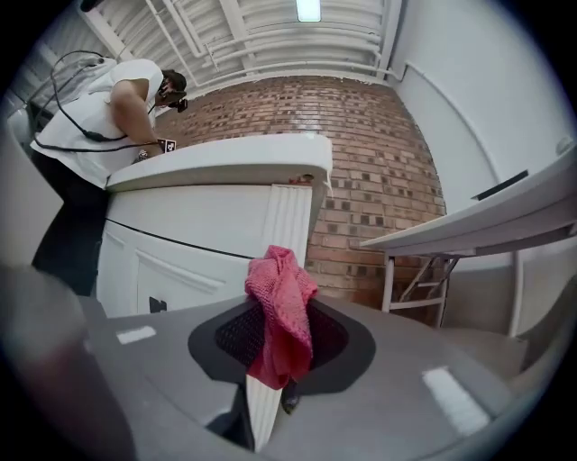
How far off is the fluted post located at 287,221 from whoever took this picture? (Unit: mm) 177 mm
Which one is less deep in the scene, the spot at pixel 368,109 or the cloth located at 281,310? the cloth located at 281,310
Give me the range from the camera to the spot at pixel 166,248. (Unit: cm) 20.2 cm
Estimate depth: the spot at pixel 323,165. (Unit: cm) 14.9 cm
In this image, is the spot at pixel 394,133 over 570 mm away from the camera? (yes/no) yes
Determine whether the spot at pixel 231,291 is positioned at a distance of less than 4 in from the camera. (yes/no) no
